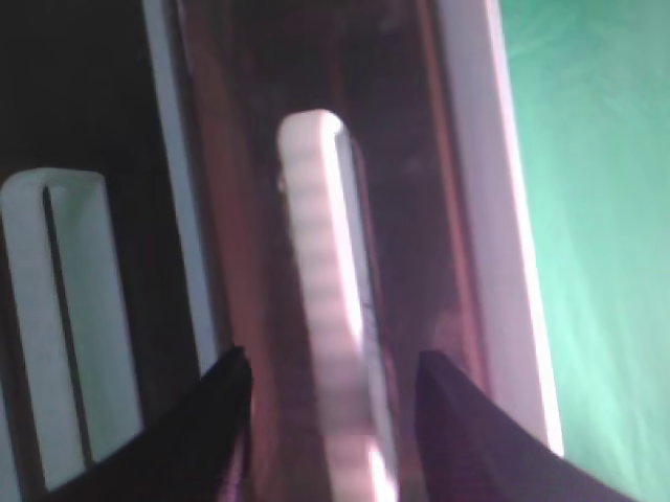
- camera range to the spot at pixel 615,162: 0.328m
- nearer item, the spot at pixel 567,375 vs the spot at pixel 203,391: The spot at pixel 203,391
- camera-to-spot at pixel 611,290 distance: 0.338m
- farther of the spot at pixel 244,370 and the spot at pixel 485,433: The spot at pixel 244,370
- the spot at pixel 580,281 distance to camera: 0.342m
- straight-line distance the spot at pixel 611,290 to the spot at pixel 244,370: 0.308m
